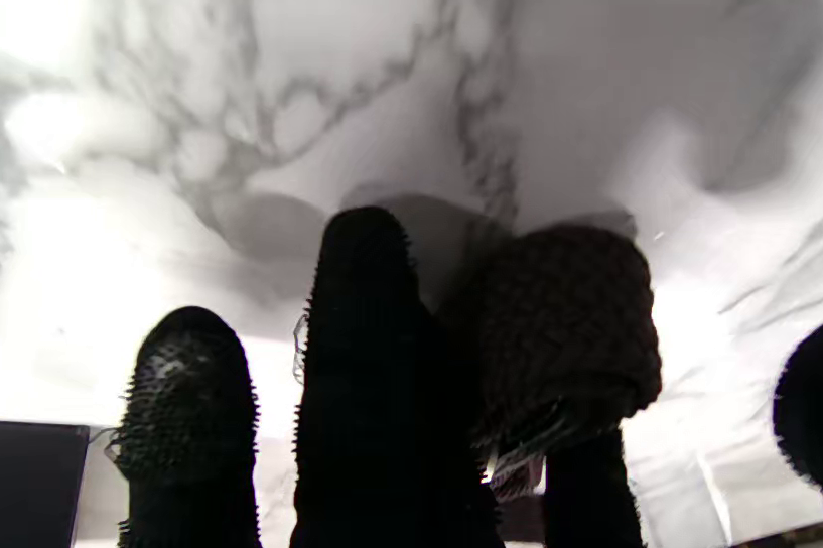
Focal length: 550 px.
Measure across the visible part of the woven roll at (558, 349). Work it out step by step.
Actual span: about 4.6 cm
Edges: (526, 233), (583, 441)
Span in pixels = sqrt((583 - 526)^2 + (441 - 233)^2) = 216 px
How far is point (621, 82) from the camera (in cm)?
9.3
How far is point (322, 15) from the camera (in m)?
0.08
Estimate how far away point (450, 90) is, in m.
0.09
